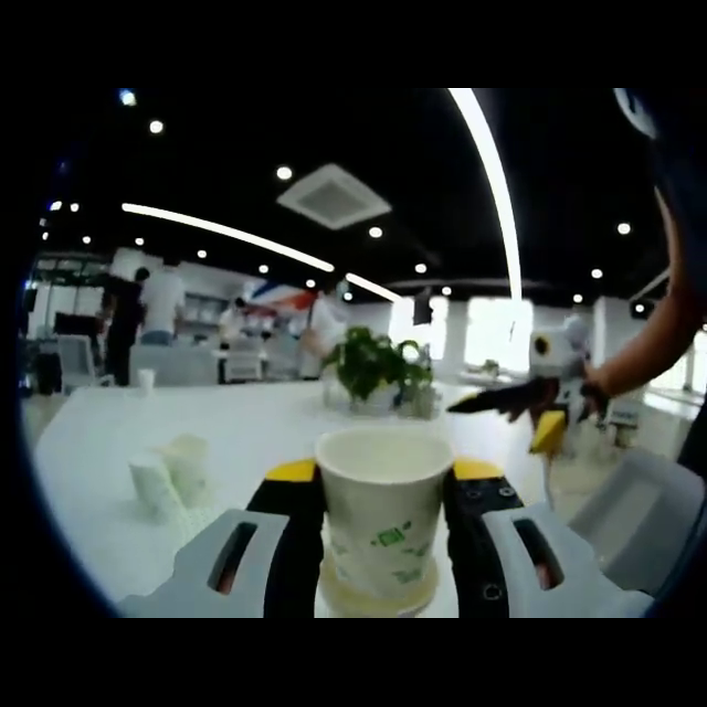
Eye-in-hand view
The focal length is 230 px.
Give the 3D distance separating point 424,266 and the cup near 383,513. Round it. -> Approx. 15 feet
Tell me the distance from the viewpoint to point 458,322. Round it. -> Approx. 18 feet
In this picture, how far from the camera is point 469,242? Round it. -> Approx. 11 feet
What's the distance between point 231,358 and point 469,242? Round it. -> Approx. 13 feet
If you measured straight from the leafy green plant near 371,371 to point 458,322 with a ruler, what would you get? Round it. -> Approx. 18 feet
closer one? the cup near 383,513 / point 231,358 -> The cup near 383,513
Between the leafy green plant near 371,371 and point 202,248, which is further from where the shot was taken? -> Point 202,248
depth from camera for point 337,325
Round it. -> Approx. 5 feet
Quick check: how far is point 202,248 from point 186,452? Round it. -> Approx. 17 feet
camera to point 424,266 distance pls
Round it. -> Approx. 13 feet
